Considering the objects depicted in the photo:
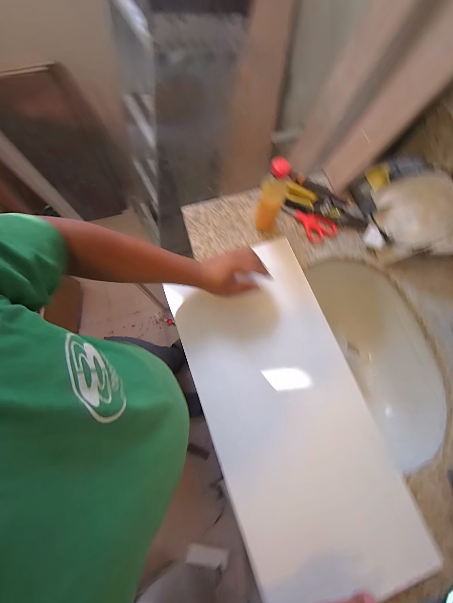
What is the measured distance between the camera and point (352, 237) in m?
0.585

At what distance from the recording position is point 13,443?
6.35 inches

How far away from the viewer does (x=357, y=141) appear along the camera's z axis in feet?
1.795

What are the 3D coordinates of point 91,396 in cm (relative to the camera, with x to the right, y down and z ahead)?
(-12.5, 8.8, 22.7)

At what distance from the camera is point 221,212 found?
24.31 inches

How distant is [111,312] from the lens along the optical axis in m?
1.545

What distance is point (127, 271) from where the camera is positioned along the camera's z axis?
1.435ft

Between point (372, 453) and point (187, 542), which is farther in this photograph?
point (187, 542)

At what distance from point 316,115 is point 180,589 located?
1551 mm

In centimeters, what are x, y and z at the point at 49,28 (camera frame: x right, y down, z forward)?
(-40.5, -62.3, 56.1)

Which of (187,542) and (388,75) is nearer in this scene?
(388,75)

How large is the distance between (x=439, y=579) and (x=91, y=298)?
65.57 inches

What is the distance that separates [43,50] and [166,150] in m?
0.346

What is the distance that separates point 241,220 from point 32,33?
2.114 ft

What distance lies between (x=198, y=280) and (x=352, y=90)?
1.933 feet

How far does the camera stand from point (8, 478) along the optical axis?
0.154m

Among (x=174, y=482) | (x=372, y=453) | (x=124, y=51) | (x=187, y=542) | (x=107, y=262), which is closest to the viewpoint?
(x=174, y=482)

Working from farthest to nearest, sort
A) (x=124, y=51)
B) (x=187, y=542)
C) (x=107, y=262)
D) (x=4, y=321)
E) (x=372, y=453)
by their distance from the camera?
1. (x=187, y=542)
2. (x=124, y=51)
3. (x=372, y=453)
4. (x=107, y=262)
5. (x=4, y=321)

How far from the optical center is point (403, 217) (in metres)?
0.541

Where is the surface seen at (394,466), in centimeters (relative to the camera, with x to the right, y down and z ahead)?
(33.5, 33.0, 49.1)

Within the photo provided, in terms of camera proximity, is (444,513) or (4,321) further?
(444,513)

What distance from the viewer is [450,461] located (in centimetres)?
46.8

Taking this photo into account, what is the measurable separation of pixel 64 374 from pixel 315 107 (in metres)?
0.866
